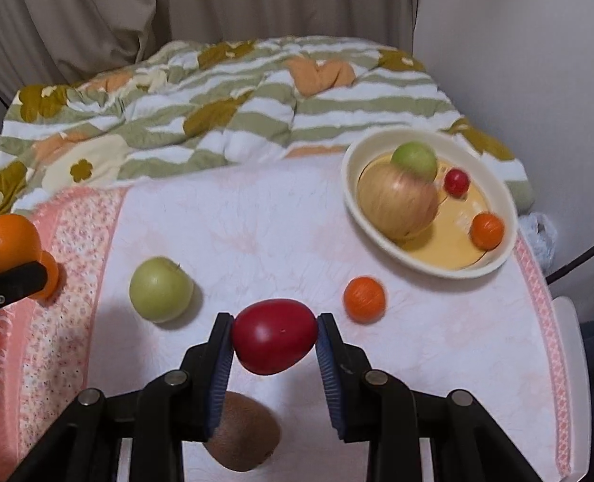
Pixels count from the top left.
<question>Please report the distance between the lens and point <259, 397>.</question>
<answer>About 7.8 inches</answer>
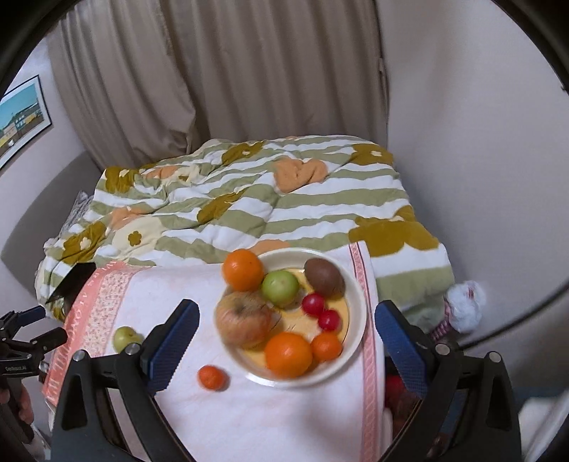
<question>Please report the distance between the lens and point <270, 132>.</question>
<answer>About 49.3 inches</answer>
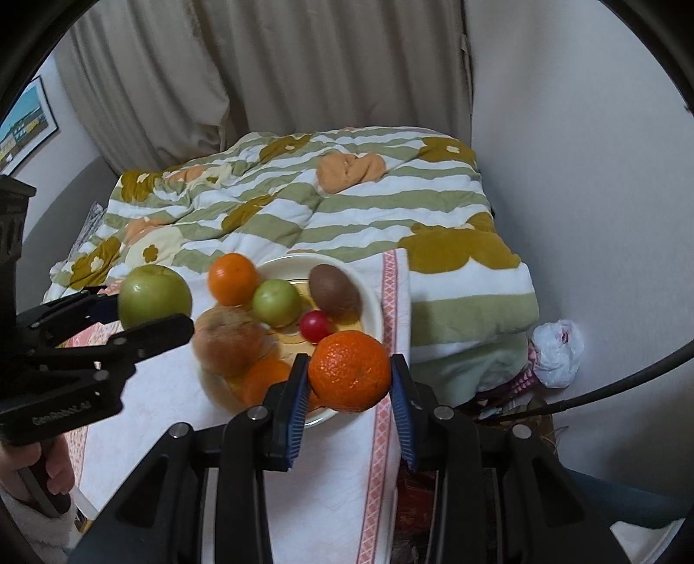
<question>Please report the distance between the lens and point <286, 496>.</question>
<answer>About 7.4 inches</answer>
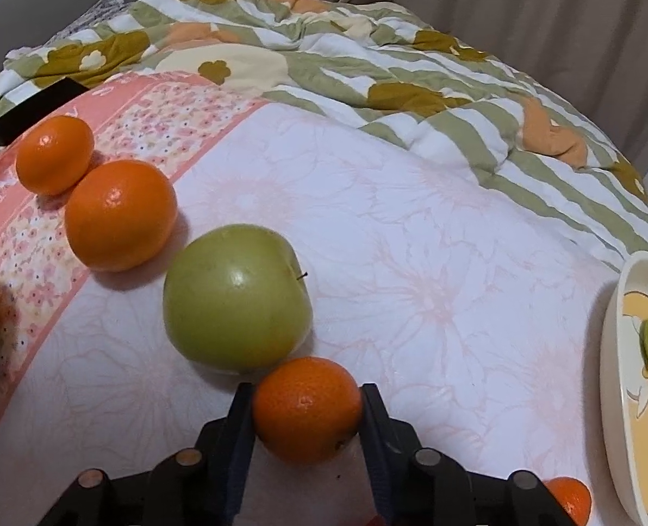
<question>Please report the distance between the lens and point <505, 468>.</question>
<answer>About 4.4 inches</answer>
